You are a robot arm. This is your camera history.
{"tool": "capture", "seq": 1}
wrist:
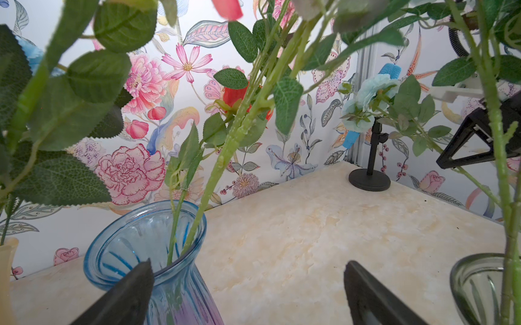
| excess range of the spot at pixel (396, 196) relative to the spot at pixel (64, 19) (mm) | 502 |
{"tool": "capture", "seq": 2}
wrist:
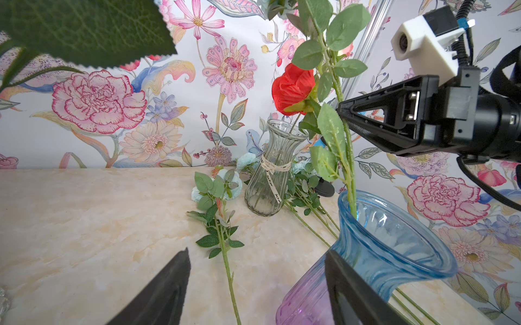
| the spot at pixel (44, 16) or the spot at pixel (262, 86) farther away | spot at pixel (262, 86) |
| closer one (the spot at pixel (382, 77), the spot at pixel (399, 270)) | spot at pixel (399, 270) |
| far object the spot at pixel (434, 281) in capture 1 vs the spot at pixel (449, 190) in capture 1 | spot at pixel (449, 190) in capture 1 |
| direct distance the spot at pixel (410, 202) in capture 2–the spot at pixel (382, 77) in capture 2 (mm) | 407 |
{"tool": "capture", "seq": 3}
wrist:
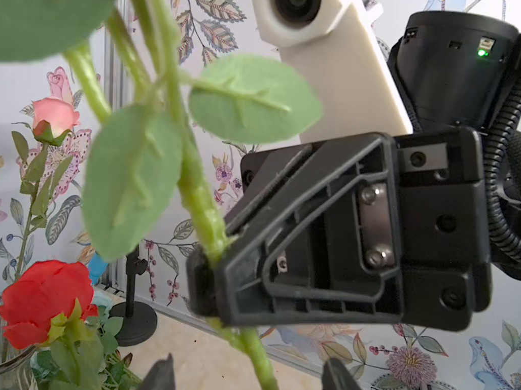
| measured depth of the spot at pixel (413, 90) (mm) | 189 |
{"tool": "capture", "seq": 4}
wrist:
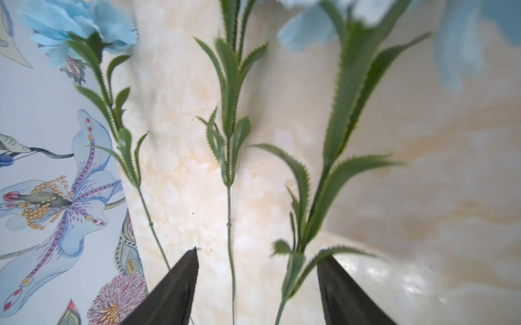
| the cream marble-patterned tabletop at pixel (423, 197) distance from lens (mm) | 79 |
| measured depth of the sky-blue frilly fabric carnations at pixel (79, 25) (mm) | 129 |
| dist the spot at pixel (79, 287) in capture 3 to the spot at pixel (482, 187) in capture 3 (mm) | 295 |
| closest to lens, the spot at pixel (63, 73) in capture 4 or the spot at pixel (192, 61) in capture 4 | spot at pixel (192, 61) in capture 4 |
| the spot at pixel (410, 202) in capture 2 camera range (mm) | 576 |
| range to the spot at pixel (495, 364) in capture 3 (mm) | 656 |
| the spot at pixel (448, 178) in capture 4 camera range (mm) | 73 |
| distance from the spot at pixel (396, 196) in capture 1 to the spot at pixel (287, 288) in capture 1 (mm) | 403 |
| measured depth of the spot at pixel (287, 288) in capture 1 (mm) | 362 |
